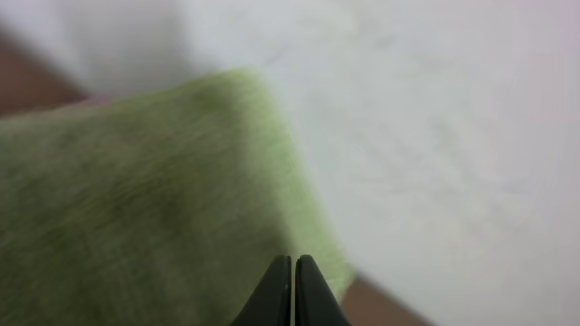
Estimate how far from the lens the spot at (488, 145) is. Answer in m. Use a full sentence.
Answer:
The camera sees the spot at (488, 145) at a depth of 0.217 meters.
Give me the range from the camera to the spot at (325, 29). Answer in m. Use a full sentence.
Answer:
From the lens, the spot at (325, 29) is about 0.176 meters away.
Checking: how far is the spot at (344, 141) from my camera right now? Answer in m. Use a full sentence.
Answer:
Looking through the camera, the spot at (344, 141) is about 0.236 meters away.
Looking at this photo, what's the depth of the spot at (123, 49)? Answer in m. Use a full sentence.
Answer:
The estimated depth of the spot at (123, 49) from the camera is 0.204 meters.
